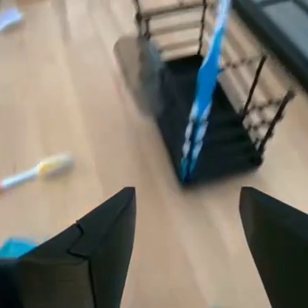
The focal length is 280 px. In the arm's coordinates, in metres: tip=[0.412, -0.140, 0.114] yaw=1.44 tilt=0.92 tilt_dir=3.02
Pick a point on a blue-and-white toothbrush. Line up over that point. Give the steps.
Blue-and-white toothbrush: pixel (201, 89)
Going straight down, the gripper lands at: (181, 261)
Gap right in the image: about 0.013 m
Gap up in the image: about 0.091 m
Image right, in the arm's axes = (cos(yaw), sin(yaw)) = (cos(1.44), sin(1.44)) = (0.130, 0.991)
Image up, in the arm's axes = (-sin(yaw), cos(yaw)) = (-0.991, 0.130)
Move = gap right * image right + gap up * image up = 0.013 * (0.130, 0.991) + 0.091 * (-0.991, 0.130) = (-0.088, 0.025) m
Goal = tip + move = (0.412, -0.140) + (-0.088, 0.025) = (0.324, -0.115) m
Distance to move = sqrt((-0.088)^2 + 0.025^2) = 0.091 m
Lined up already (within 0.02 m)? 0.091 >= 0.02, so no
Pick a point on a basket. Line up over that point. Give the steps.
Basket: pixel (217, 120)
Going straight down, the gripper lands at: (181, 261)
Gap right in the image: about 0.040 m
Gap up in the image: about 0.128 m
Image right, in the arm's axes = (cos(yaw), sin(yaw)) = (cos(1.44), sin(1.44)) = (0.130, 0.991)
Image up, in the arm's axes = (-sin(yaw), cos(yaw)) = (-0.991, 0.130)
Move = gap right * image right + gap up * image up = 0.040 * (0.130, 0.991) + 0.128 * (-0.991, 0.130) = (-0.122, 0.056) m
Goal = tip + move = (0.412, -0.140) + (-0.122, 0.056) = (0.290, -0.084) m
Distance to move = sqrt((-0.122)^2 + 0.056^2) = 0.134 m
Lined up already (within 0.02 m)? 0.134 >= 0.02, so no
